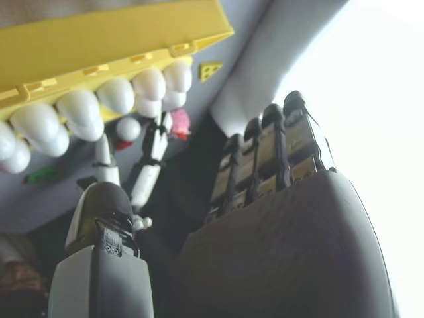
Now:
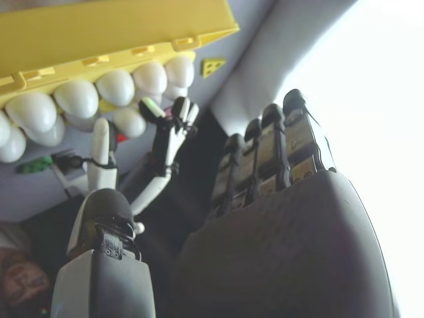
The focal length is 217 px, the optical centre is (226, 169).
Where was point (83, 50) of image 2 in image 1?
[83, 60]
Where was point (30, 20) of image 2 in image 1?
[32, 34]
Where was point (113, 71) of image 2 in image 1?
[113, 80]
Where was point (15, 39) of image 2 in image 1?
[18, 53]
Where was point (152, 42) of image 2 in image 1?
[150, 50]
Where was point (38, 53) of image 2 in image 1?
[40, 65]
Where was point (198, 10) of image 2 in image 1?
[192, 16]
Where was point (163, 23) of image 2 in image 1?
[160, 31]
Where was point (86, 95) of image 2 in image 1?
[87, 104]
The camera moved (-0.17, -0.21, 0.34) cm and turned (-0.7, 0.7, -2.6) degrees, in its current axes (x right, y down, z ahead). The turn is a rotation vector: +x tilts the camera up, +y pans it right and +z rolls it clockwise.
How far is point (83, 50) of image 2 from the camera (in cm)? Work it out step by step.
In image 1: (83, 60)
Lens distortion: small
Corrected for the turn = (83, 60) rotated by (0.7, -0.7, 2.6) degrees = (83, 49)
Shift in y = 49 - 50 = -1 px, too small to triangulate
Depth: about 14.7 cm
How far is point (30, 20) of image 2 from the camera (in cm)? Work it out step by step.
In image 1: (32, 34)
Lens distortion: too large to triangulate
Depth: about 13.0 cm
